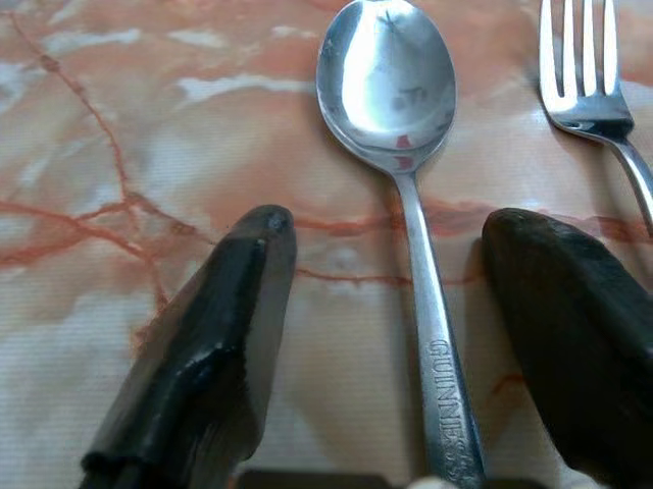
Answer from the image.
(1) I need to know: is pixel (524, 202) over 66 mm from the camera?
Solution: yes
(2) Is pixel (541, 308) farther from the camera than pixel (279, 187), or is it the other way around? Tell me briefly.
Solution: In this photo, of pixel (541, 308) and pixel (279, 187), the more distant one is pixel (279, 187).
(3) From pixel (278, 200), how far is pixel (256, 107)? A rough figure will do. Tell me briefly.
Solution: The 3D distance between pixel (278, 200) and pixel (256, 107) comes to 37 mm.
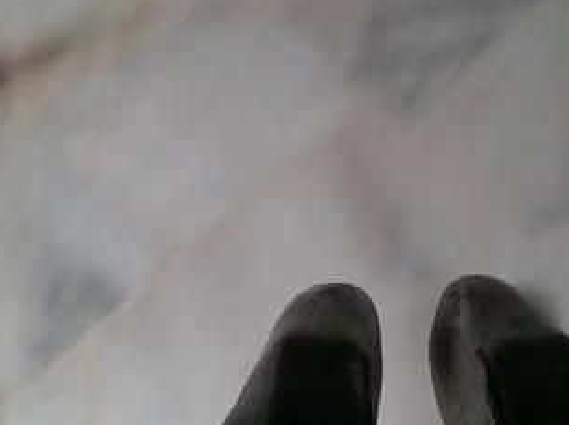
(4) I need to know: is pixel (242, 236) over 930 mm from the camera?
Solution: no
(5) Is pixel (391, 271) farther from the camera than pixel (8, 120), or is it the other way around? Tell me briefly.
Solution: In this photo, of pixel (391, 271) and pixel (8, 120), the more distant one is pixel (8, 120).
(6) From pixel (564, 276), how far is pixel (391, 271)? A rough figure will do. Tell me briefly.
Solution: The 3D distance between pixel (564, 276) and pixel (391, 271) comes to 148 mm.
